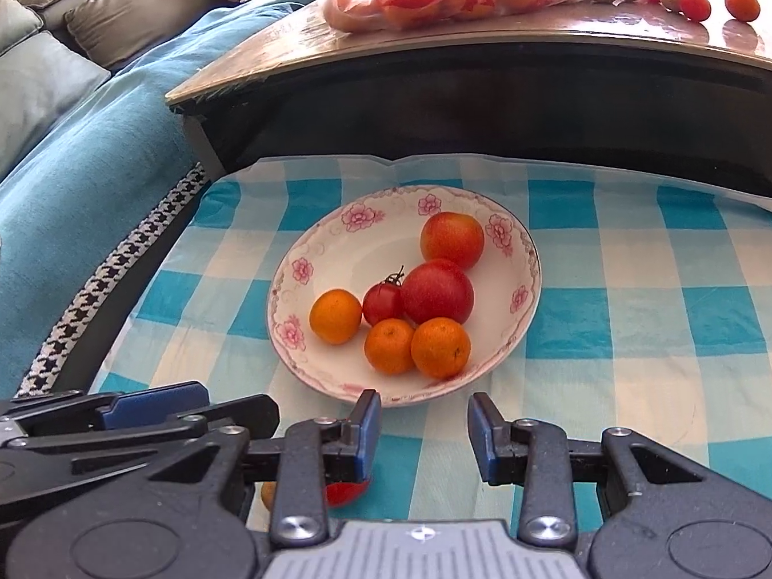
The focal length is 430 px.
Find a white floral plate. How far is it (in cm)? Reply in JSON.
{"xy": [366, 239], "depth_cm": 33.5}
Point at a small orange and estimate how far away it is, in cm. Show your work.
Position in the image: (388, 345)
Edge pixels: (389, 318), (389, 374)
Span in the image = 374 − 318 = 56 px
Real span ≈ 3.3 cm
Distance = focal length × real span ÷ span in the image = 430 × 3.3 ÷ 56 = 25.3 cm
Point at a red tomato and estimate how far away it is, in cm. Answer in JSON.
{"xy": [692, 4], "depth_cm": 21.9}
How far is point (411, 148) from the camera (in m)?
0.346
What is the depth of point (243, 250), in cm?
37.1
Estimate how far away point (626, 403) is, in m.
0.225
